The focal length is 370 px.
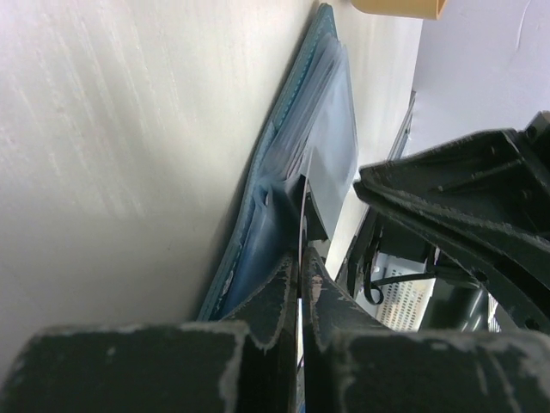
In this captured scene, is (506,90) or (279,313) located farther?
(506,90)

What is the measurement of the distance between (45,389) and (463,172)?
19.9 centimetres

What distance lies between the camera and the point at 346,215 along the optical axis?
302mm

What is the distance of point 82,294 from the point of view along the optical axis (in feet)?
0.244

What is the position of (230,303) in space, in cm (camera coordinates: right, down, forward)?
(-1.3, 3.0, 11.5)

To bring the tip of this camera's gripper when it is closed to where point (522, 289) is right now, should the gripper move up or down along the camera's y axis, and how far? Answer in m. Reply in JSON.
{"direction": "down", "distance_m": 0.020}

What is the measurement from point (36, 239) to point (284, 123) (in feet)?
0.281

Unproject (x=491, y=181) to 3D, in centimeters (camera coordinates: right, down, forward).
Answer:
(11.0, -1.3, 17.9)

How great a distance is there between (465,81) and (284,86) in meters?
0.567

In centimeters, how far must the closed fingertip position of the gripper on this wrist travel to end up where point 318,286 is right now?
5.1

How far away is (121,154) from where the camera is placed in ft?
0.247

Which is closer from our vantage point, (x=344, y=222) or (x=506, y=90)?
(x=344, y=222)

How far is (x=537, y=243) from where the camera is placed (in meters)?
0.153

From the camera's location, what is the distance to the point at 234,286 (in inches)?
4.54

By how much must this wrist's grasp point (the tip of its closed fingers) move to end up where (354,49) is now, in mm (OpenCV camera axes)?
(35, -109, 61)

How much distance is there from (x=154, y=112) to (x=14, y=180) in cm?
3.1

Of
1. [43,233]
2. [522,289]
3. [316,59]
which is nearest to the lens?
[43,233]

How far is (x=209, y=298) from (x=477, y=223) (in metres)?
0.127

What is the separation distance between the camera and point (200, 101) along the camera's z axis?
9.4 cm

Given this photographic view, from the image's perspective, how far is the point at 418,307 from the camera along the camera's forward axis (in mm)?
811

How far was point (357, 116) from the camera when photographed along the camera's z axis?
0.837ft

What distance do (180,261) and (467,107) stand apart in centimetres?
64.1

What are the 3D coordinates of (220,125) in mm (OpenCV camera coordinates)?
(-15, -23, 105)

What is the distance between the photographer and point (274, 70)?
0.128m

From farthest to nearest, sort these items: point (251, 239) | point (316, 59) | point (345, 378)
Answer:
point (316, 59), point (251, 239), point (345, 378)

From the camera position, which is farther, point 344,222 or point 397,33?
point 397,33

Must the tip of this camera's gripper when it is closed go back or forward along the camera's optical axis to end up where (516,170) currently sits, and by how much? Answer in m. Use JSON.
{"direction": "forward", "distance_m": 0.025}
